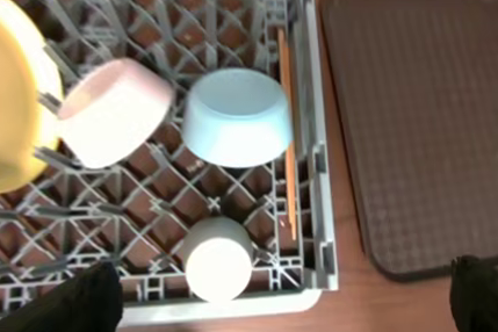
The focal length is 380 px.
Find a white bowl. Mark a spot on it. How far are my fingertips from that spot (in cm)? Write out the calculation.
Where the fingertips would meet: pixel (275, 279), depth ≈ 9.5 cm
White bowl: pixel (114, 112), depth ≈ 33.7 cm
Forward = object depth - fingertip depth = 33.7 - 9.5 = 24.2 cm
Right of the fingertips ≈ -14.7 cm
Down from the fingertips ≈ -6.4 cm
Distance = √(forward² + right² + down²) = √(24.2² + (-14.7)² + (-6.4)²) = 29.0 cm
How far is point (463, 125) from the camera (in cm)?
51.4
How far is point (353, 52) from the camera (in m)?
0.51
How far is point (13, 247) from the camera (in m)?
0.39
